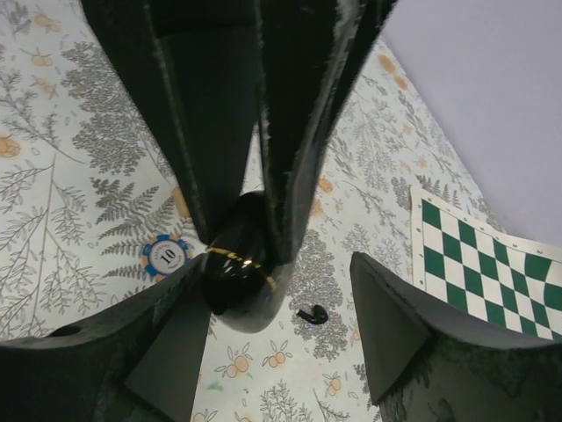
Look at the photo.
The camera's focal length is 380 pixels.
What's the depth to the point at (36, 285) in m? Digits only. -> 0.257
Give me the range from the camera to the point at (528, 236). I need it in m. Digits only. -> 0.598
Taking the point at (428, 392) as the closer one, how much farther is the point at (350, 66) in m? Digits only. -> 0.053
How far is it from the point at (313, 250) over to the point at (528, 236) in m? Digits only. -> 0.414
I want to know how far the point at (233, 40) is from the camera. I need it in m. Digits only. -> 0.117
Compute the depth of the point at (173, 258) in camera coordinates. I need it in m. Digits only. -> 0.311
